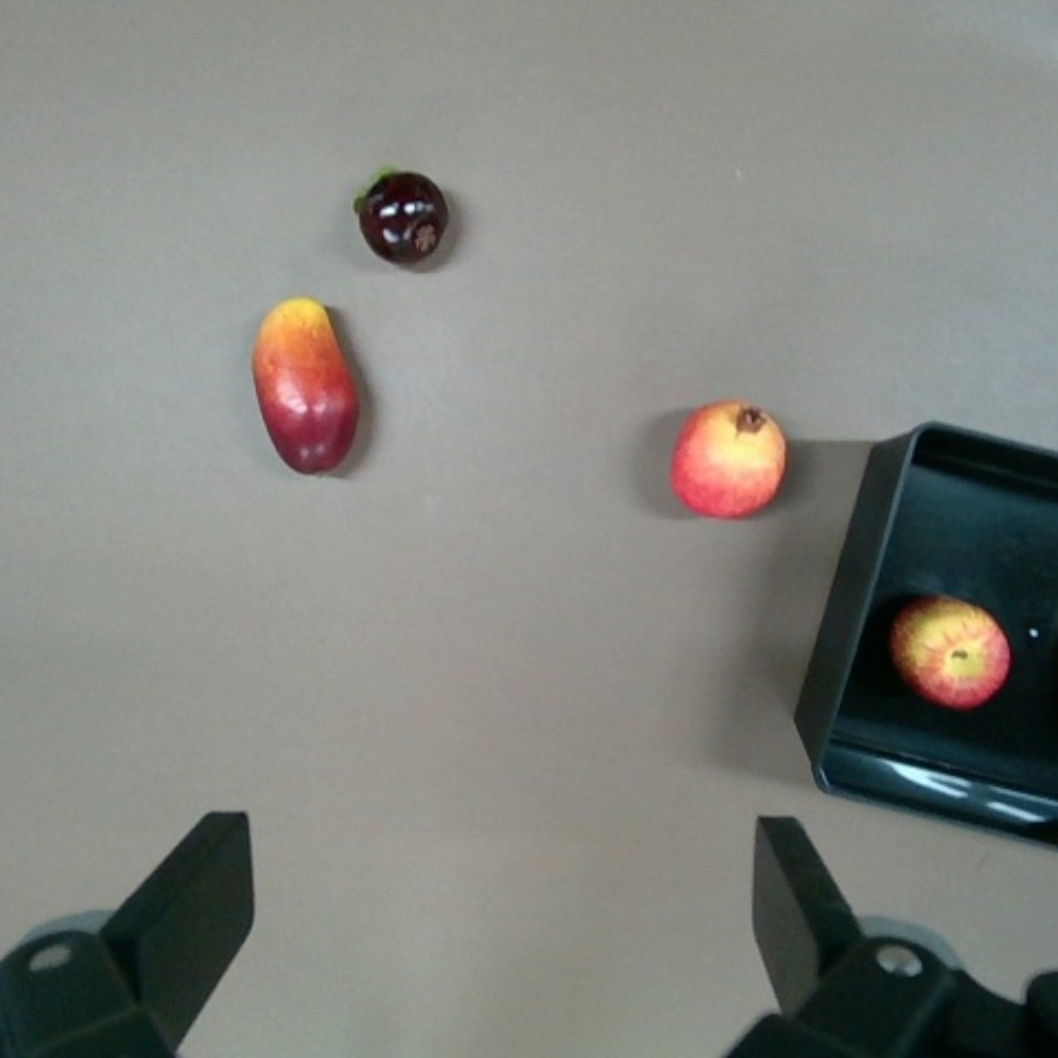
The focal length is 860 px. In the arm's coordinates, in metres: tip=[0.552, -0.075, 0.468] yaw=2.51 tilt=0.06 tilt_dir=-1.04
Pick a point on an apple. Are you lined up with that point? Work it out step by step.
Apple: at (732, 450)
Spot straight below the gripper: (576, 579)
Error right in the image ~ 0.104 m
Error up in the image ~ 0.091 m
Image right, in the arm's axes = (cos(yaw), sin(yaw)) = (cos(2.51), sin(2.51)) = (-0.807, 0.590)
Image up, in the arm's axes = (-sin(yaw), cos(yaw)) = (-0.590, -0.807)
Move = error right * image right + error up * image up = 0.104 * (-0.807, 0.590) + 0.091 * (-0.590, -0.807) = (-0.138, -0.012) m
Target = tip + move = (0.552, -0.075) + (-0.138, -0.012) = (0.414, -0.087) m
Distance to move = sqrt((-0.138)**2 + (-0.012)**2) = 0.139 m
Lined up (within 0.02 m)? 0.139 >= 0.02, so no
